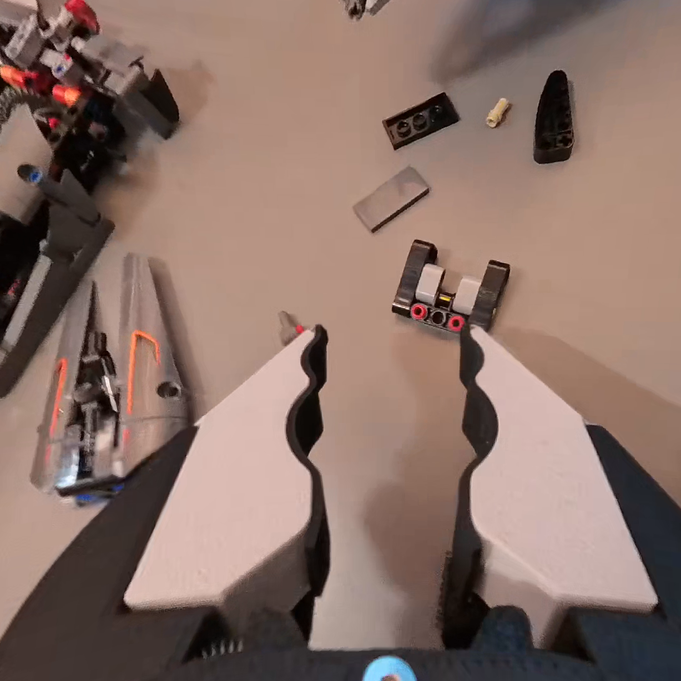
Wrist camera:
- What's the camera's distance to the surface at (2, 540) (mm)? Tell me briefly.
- 214 millimetres.
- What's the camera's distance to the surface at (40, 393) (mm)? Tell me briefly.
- 233 millimetres.
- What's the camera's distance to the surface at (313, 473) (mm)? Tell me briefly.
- 81 millimetres.
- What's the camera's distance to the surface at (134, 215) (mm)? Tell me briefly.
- 250 millimetres.
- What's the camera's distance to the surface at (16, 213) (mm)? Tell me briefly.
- 214 millimetres.
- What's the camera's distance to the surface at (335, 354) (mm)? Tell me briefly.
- 193 millimetres.
